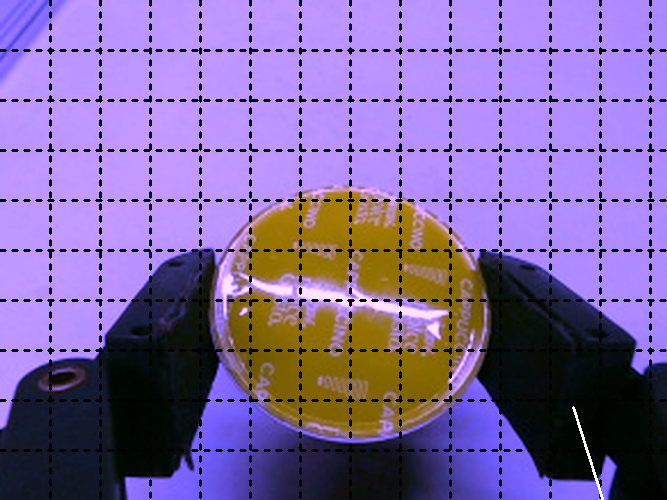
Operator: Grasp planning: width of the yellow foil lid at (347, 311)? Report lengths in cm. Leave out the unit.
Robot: 4.6
